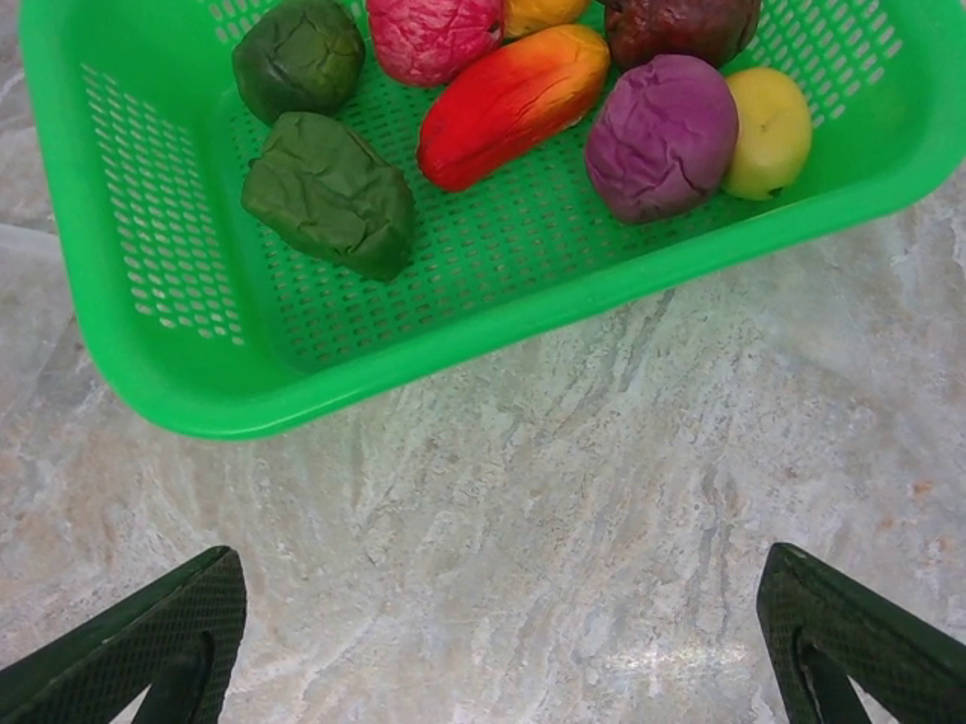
Question: Pulling the dark green toy vegetable at (320, 187) to centre it in the picture: is the trailing edge its right or left side?
Answer: left

Question: An instruction says 'move ___ from the dark green toy vegetable at (320, 187) to reach the maroon fruit at (713, 30)' in the camera's view. Which word would make it wrong, right or left?
Answer: left

Question: If the gripper must move toward the maroon fruit at (713, 30), should it shift right or left in this view?
Answer: right

